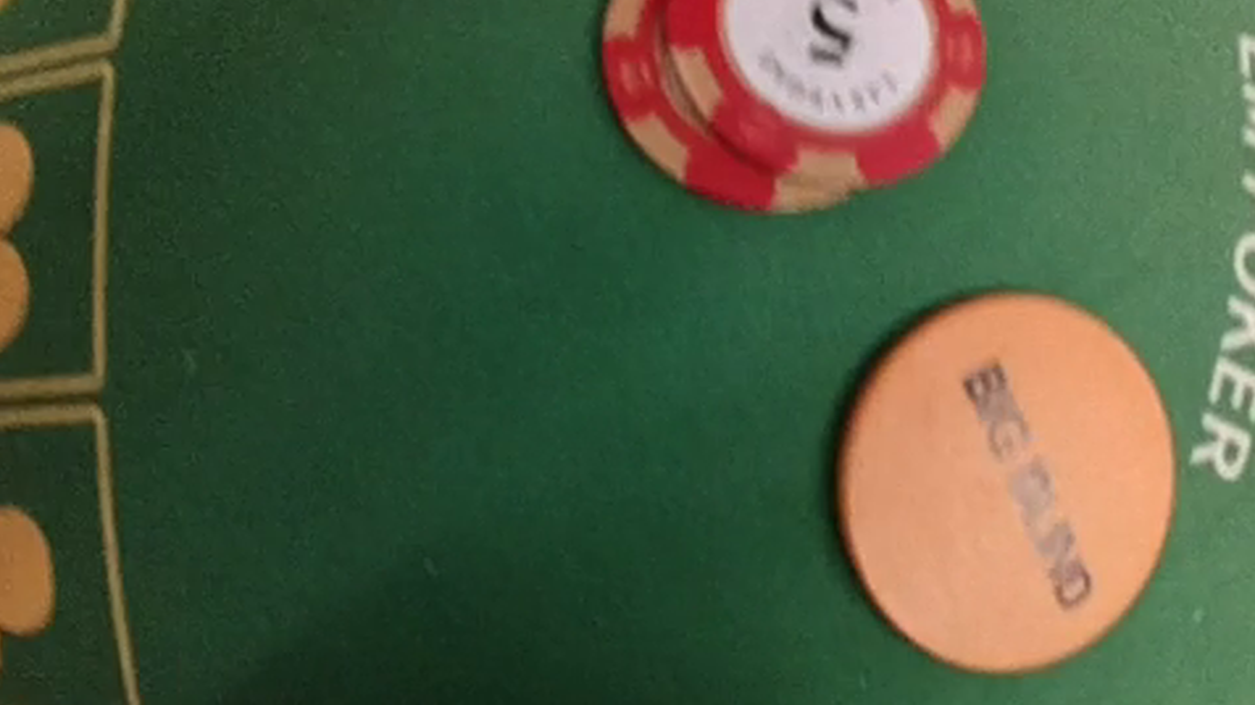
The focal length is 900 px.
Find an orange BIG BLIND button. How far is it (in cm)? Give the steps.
Position in the image: (1006, 456)
Opposite edges: (1007, 295), (1007, 672)
Size in pixels = 672 − 295 = 377 px
True size ≈ 4.9 cm
Depth = focal length × true size ÷ size in pixels = 900 × 4.9 ÷ 377 = 11.7 cm
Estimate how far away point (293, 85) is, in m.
0.095
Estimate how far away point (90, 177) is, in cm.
9.1
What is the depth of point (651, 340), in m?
0.105
